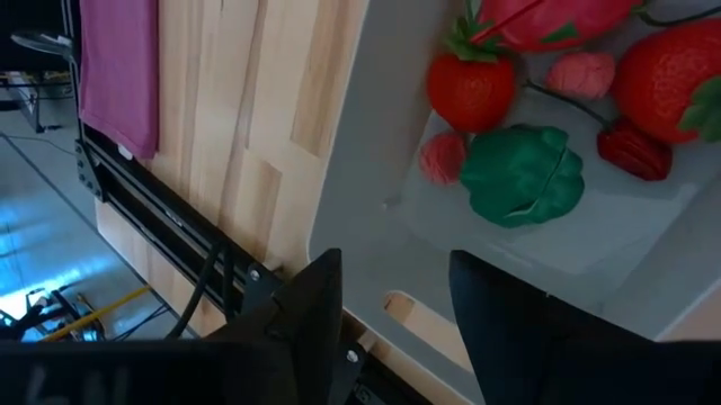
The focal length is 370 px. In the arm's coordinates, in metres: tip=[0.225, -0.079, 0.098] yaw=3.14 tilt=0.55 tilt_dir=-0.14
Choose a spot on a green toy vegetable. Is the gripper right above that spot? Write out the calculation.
Green toy vegetable: pixel (522, 179)
Where the gripper would land: (469, 208)
Error right in the picture: about 0.023 m
Error up in the picture: about 0.018 m
Picture right, in the arm's axes = (cos(yaw), sin(yaw)) = (cos(3.14), sin(3.14)) = (-1.000, 0.002)
Picture up, in the arm's axes = (-sin(yaw), cos(yaw)) = (-0.002, -1.000)
Move = error right * picture right + error up * picture up = 0.023 * (-1.000, 0.002) + 0.018 * (-0.002, -1.000) = (-0.023, -0.018) m
Target = tip + move = (0.225, -0.079) + (-0.023, -0.018) = (0.202, -0.097) m
Length of the move = sqrt((-0.023)^2 + (-0.018)^2) = 0.029 m
Lined up (within 0.02 m)? 0.029 >= 0.02, so no
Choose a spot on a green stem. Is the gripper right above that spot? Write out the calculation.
Green stem: pixel (530, 84)
Where the gripper would land: (469, 208)
Error right in the picture: about 0.017 m
Error up in the picture: about 0.056 m
Picture right, in the arm's axes = (cos(yaw), sin(yaw)) = (cos(3.14), sin(3.14)) = (-1.000, 0.002)
Picture up, in the arm's axes = (-sin(yaw), cos(yaw)) = (-0.002, -1.000)
Move = error right * picture right + error up * picture up = 0.017 * (-1.000, 0.002) + 0.056 * (-0.002, -1.000) = (-0.017, -0.056) m
Target = tip + move = (0.225, -0.079) + (-0.017, -0.056) = (0.208, -0.135) m
Length of the move = sqrt((-0.017)^2 + (-0.056)^2) = 0.059 m
Lined up (within 0.02 m)? 0.059 >= 0.02, so no
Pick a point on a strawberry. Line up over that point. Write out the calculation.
Strawberry: pixel (667, 83)
Where the gripper would land: (469, 208)
Error right in the picture: about 0.065 m
Error up in the picture: about 0.054 m
Picture right, in the arm's axes = (cos(yaw), sin(yaw)) = (cos(3.14), sin(3.14)) = (-1.000, 0.002)
Picture up, in the arm's axes = (-sin(yaw), cos(yaw)) = (-0.002, -1.000)
Move = error right * picture right + error up * picture up = 0.065 * (-1.000, 0.002) + 0.054 * (-0.002, -1.000) = (-0.065, -0.054) m
Target = tip + move = (0.225, -0.079) + (-0.065, -0.054) = (0.160, -0.133) m
Length of the move = sqrt((-0.065)^2 + (-0.054)^2) = 0.085 m
Lined up before the move (within 0.02 m)? 0.085 >= 0.02, so no
